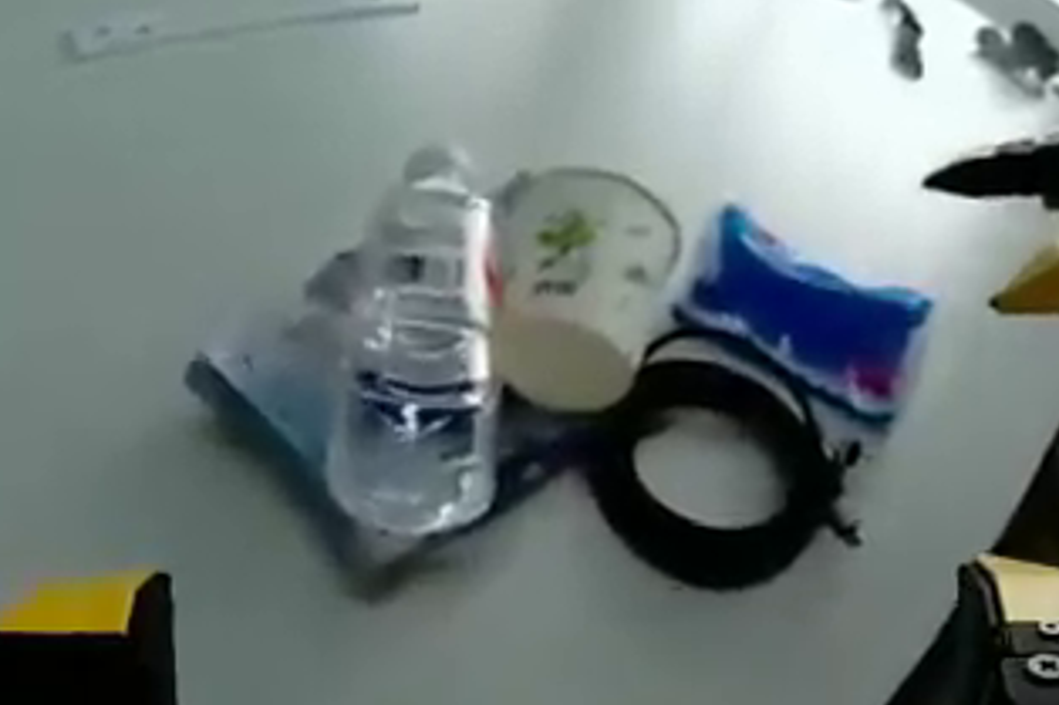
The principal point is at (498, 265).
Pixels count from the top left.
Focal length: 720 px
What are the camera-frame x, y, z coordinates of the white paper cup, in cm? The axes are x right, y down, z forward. (1.7, -1.2, 27.1)
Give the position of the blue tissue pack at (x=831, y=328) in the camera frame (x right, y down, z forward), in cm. (14.8, 2.8, 35.0)
